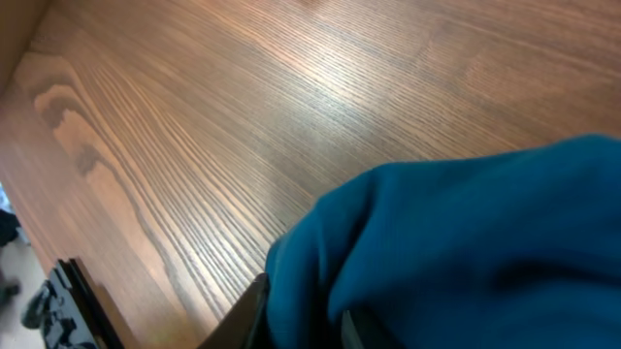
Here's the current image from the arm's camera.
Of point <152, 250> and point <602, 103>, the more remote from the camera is point <152, 250>.
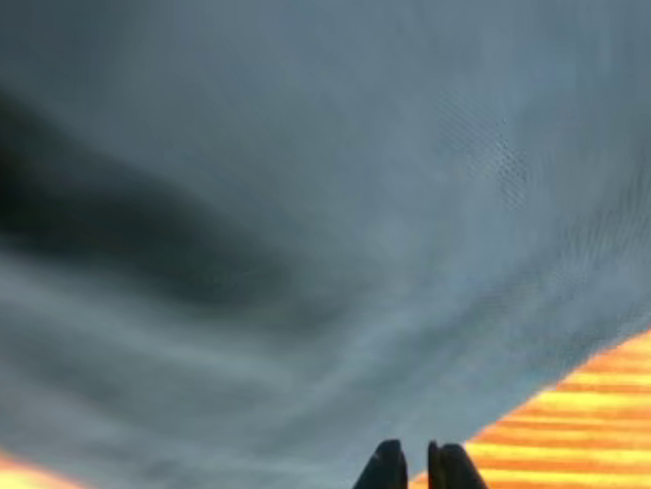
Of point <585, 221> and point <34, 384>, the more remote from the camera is point <34, 384>.
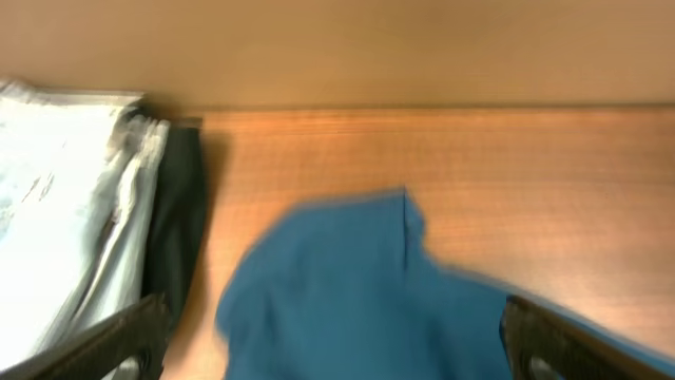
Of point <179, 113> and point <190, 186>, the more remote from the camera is point <179, 113>.
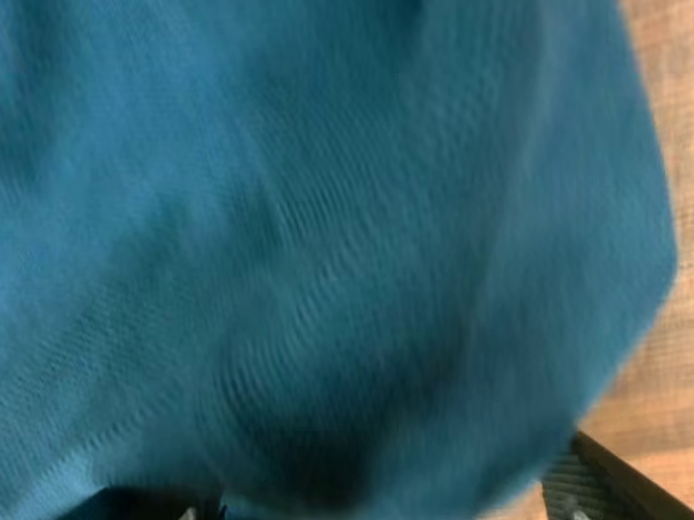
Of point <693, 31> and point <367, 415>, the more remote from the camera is point <367, 415>.
